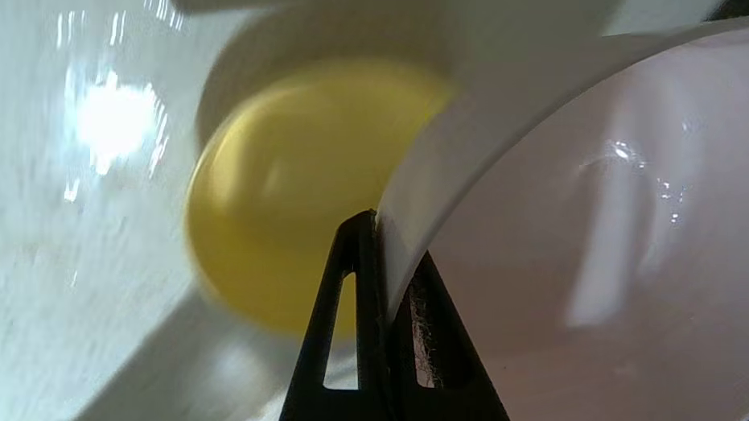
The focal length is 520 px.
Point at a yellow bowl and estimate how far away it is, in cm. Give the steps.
Location: (306, 150)
Edges: (218, 297), (366, 59)
Size in the image = sqrt((366 - 218)^2 + (297 - 59)^2) = 280 px
True size: about 12.9 cm
Depth = focal length * true size / size in the image = 520 * 12.9 / 280 = 24.0 cm
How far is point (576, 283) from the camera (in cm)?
16.7
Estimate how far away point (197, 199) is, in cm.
23.4
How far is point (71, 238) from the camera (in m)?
0.237
